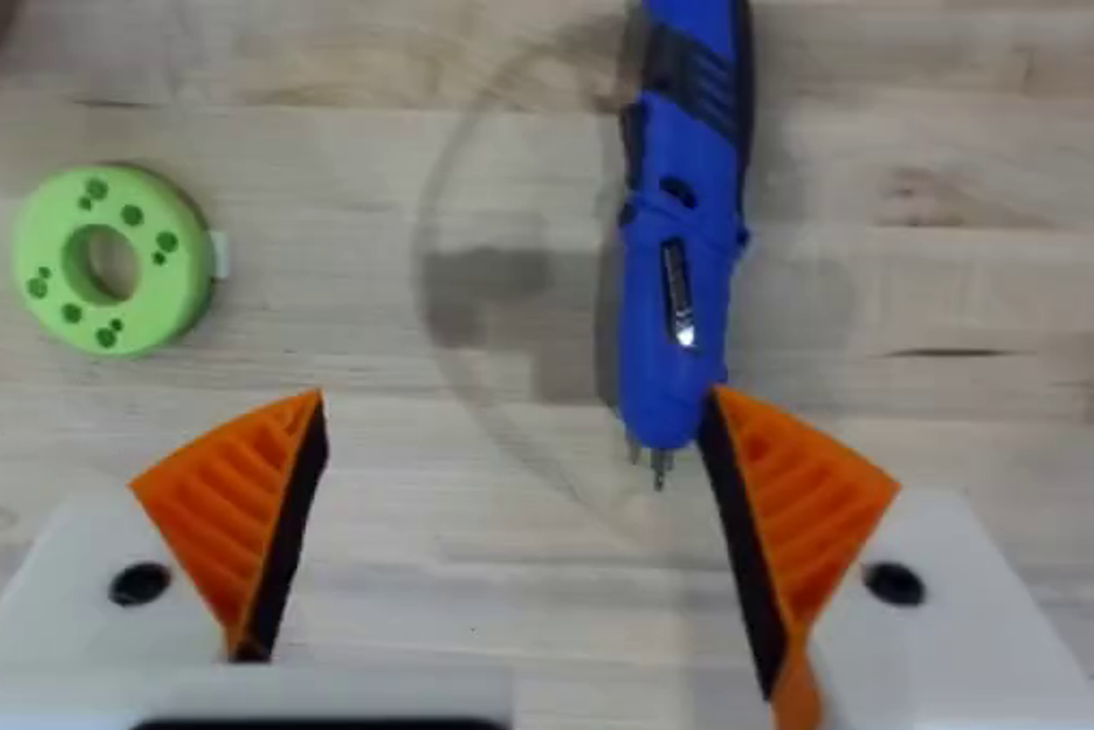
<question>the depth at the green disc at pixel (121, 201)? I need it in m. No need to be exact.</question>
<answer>Approximately 0.35 metres.</answer>
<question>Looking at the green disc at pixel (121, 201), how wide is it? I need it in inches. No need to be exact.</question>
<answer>Somewhere near 4 inches.</answer>
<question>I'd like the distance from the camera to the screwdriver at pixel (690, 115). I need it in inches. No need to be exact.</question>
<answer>It's 12 inches away.</answer>
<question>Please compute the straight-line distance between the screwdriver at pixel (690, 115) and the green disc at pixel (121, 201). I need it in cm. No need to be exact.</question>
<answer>I get 25 centimetres.</answer>
